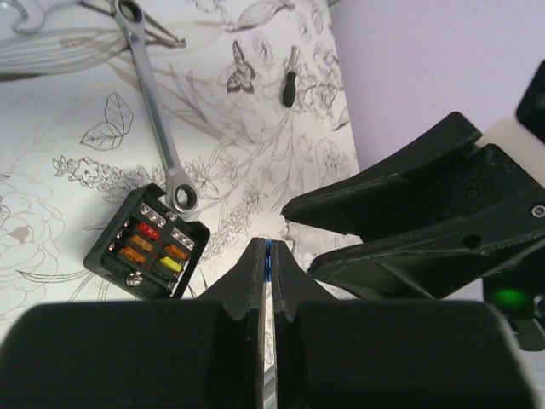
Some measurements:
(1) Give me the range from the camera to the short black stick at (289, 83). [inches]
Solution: Roughly 22.3 inches.
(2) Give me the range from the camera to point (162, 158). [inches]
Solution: Roughly 14.0 inches.
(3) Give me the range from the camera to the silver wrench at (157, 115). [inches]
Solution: Roughly 13.8 inches.
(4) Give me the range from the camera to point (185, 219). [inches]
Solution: Roughly 14.5 inches.
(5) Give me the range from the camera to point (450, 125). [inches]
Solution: Roughly 7.8 inches.
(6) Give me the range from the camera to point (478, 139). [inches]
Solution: Roughly 7.6 inches.
